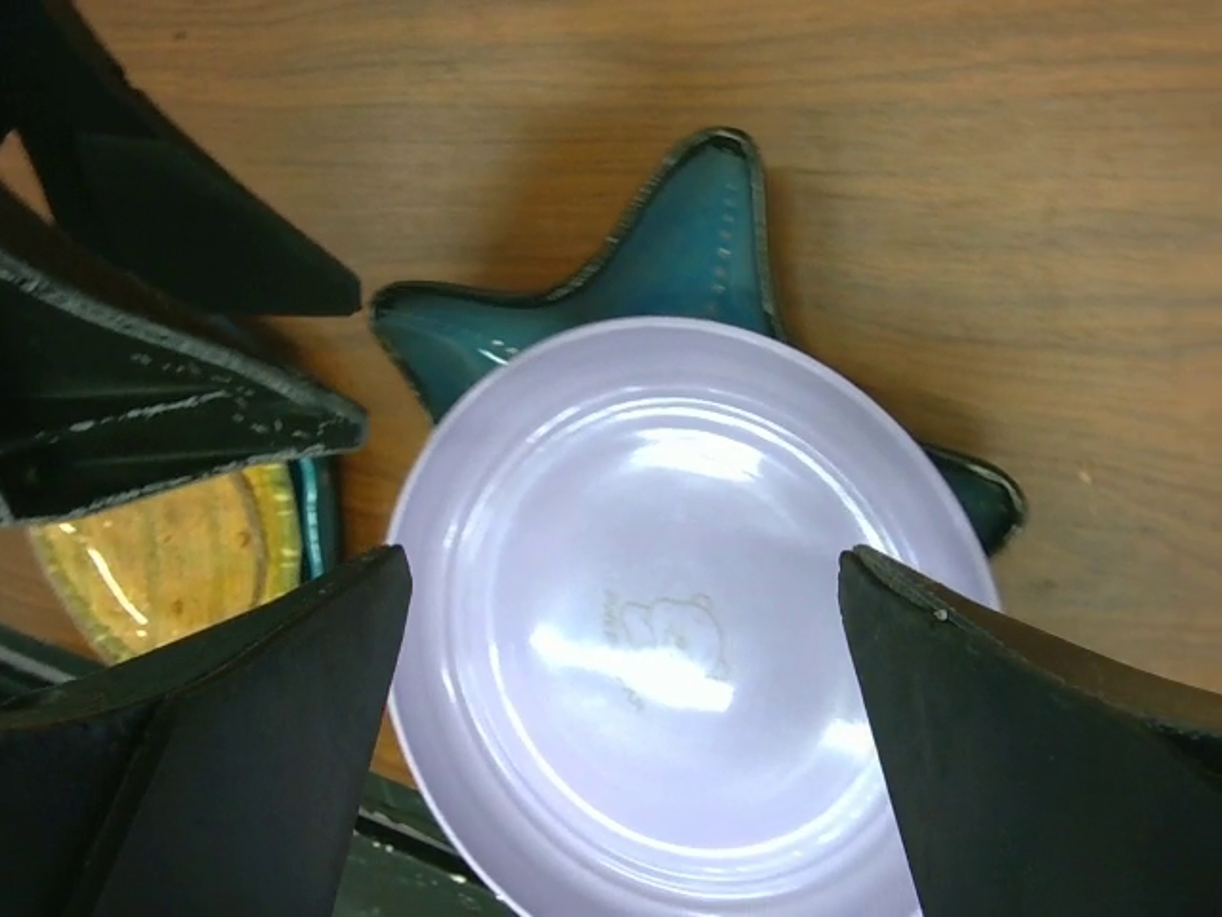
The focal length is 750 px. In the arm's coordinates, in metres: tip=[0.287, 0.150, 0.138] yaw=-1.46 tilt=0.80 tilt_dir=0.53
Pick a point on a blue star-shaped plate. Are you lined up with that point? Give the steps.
Blue star-shaped plate: pixel (684, 253)
Where the gripper would land, going straight down: (731, 487)
Error right in the picture ≈ -0.015 m
Error up in the picture ≈ 0.069 m
Picture right, in the arm's axes = (cos(yaw), sin(yaw)) = (cos(-1.46), sin(-1.46)) = (0.111, -0.994)
Picture up, in the arm's axes = (-sin(yaw), cos(yaw)) = (0.994, 0.111)
Move = error right * picture right + error up * picture up = -0.015 * (0.111, -0.994) + 0.069 * (0.994, 0.111) = (0.067, 0.023) m
Target = tip + move = (0.287, 0.150) + (0.067, 0.023) = (0.354, 0.173) m
Length of the move = sqrt(0.067^2 + 0.023^2) = 0.071 m
Lined up (within 0.02 m)? 0.071 >= 0.02, so no
